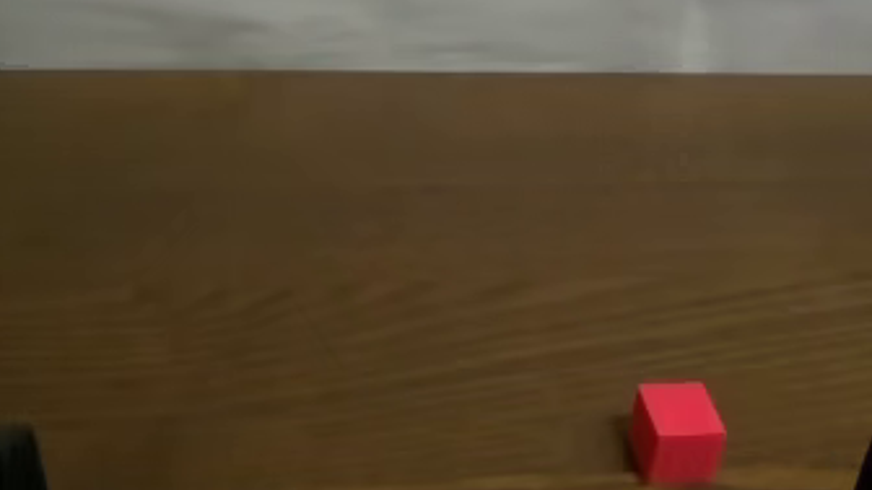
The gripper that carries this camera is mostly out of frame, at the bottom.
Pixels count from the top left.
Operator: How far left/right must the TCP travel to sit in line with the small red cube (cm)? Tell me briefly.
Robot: About 7.6 cm right, I think.
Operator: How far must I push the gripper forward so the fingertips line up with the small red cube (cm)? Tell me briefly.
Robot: 16.3 cm.
